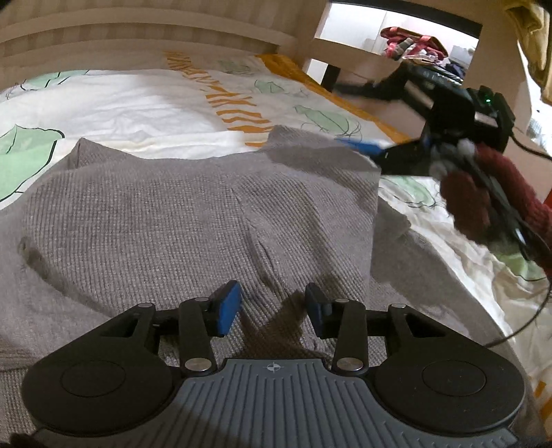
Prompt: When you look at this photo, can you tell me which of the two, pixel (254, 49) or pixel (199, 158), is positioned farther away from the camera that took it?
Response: pixel (254, 49)

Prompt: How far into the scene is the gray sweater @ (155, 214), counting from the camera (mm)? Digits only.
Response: 148

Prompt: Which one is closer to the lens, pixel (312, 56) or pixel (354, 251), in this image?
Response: pixel (354, 251)

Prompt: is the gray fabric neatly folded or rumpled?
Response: rumpled

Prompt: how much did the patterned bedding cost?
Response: can't tell from the photo

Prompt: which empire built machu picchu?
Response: the inca empire

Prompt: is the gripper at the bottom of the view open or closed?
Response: the gripper is open, with a gap between its two fingertips.

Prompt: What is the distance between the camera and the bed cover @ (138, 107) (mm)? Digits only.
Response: 366

